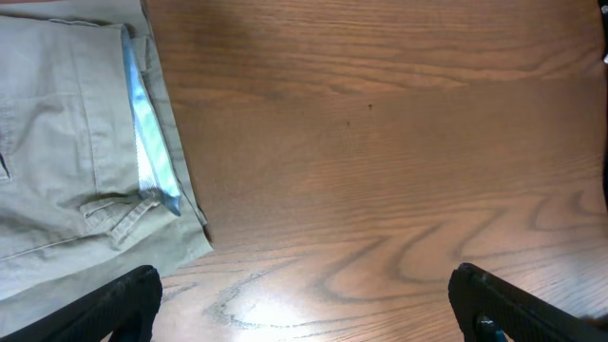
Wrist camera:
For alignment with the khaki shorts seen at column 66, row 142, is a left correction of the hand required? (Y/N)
Y.
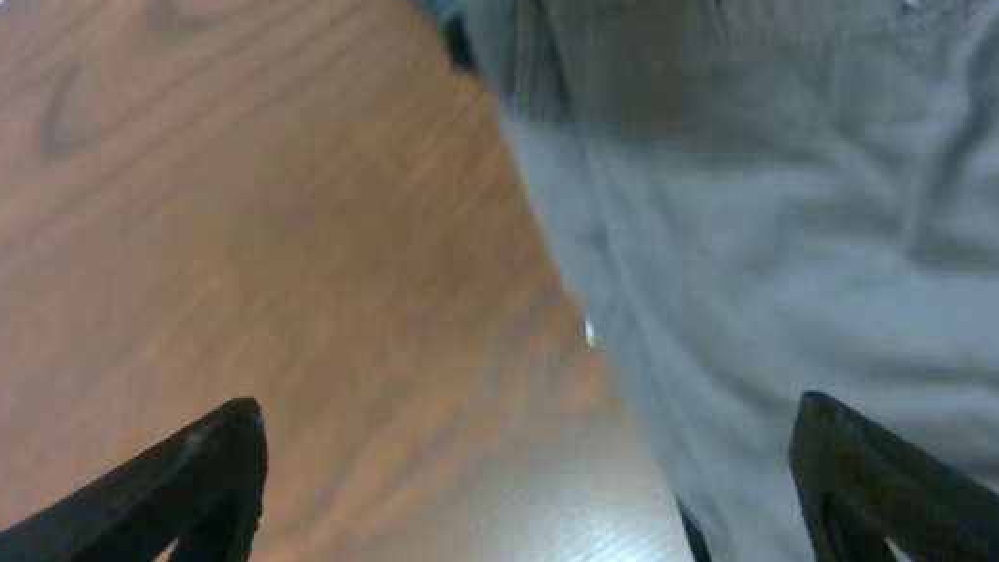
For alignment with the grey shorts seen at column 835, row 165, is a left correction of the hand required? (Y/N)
N.
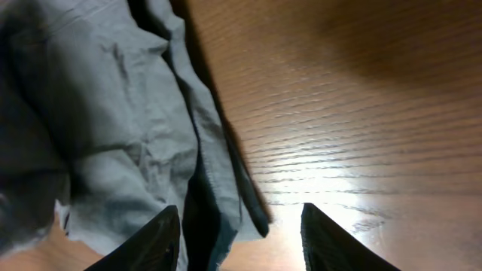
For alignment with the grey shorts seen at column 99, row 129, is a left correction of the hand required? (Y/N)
Y.
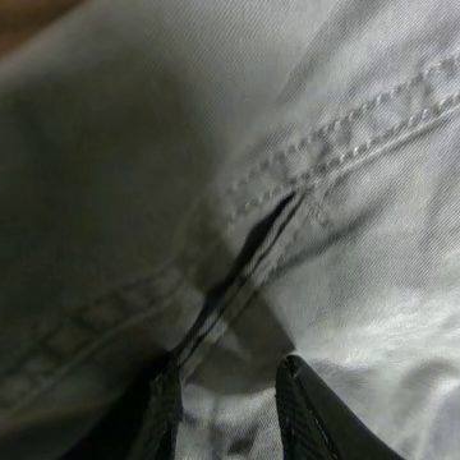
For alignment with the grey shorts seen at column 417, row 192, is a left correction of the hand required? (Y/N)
N.
